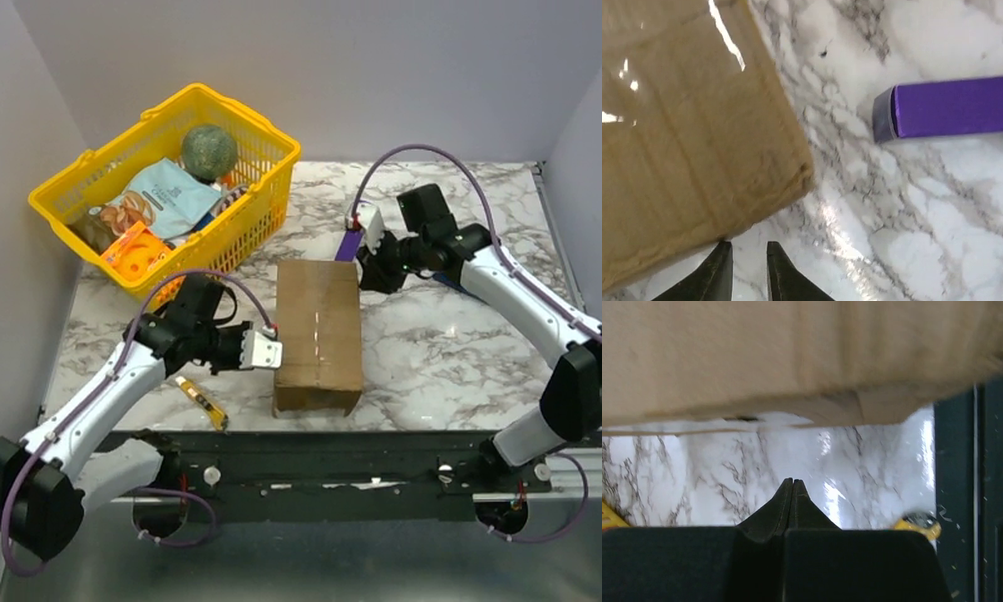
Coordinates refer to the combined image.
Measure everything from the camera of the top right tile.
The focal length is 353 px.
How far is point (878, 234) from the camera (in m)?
0.30
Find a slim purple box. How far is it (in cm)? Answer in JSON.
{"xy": [963, 107], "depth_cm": 24.4}
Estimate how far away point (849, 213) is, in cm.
30.2
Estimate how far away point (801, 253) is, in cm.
30.6
